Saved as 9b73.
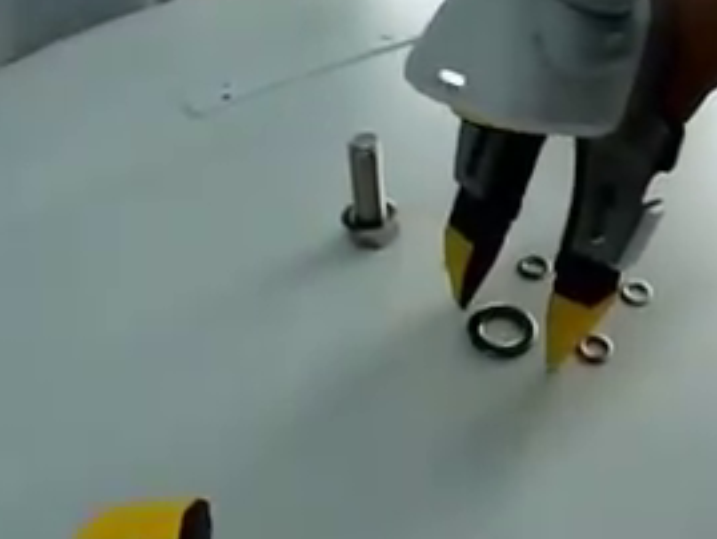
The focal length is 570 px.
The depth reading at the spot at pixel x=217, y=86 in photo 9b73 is 58.2 cm.
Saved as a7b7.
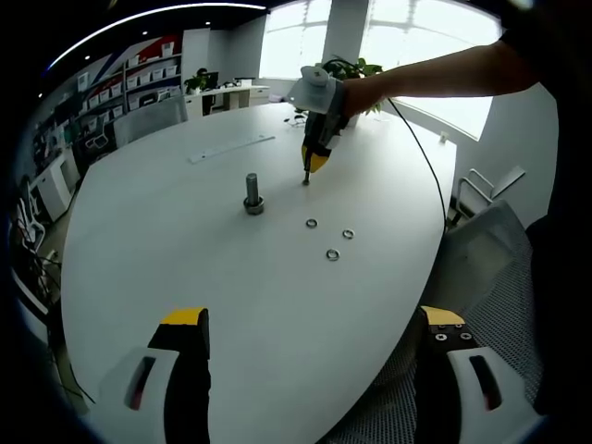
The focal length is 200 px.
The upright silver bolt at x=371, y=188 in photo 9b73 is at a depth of 32.6 cm.
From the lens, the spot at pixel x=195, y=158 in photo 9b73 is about 46.0 cm away.
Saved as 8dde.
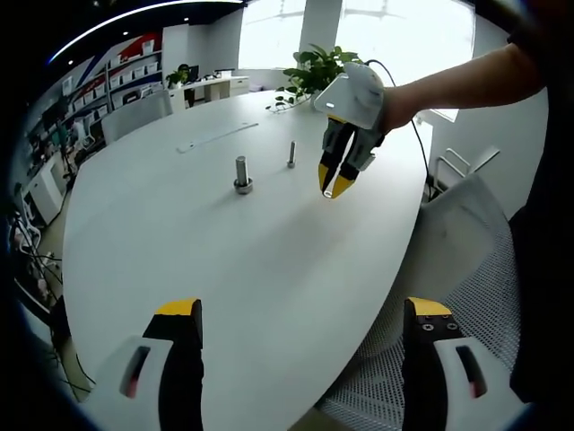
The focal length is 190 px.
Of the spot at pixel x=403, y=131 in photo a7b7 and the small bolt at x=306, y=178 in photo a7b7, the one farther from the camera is the spot at pixel x=403, y=131 in photo a7b7.
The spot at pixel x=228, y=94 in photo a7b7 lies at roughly 266.5 cm from the camera.
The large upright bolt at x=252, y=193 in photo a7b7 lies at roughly 29.6 cm from the camera.
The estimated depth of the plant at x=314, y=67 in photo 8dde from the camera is 66.4 cm.
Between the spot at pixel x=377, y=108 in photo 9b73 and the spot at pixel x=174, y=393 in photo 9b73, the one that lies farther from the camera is the spot at pixel x=377, y=108 in photo 9b73.
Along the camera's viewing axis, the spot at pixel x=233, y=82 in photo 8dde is 253.8 cm out.
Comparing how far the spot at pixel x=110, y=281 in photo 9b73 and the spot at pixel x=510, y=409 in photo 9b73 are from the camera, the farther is the spot at pixel x=110, y=281 in photo 9b73.
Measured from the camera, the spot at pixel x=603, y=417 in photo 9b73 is 23.3 cm away.
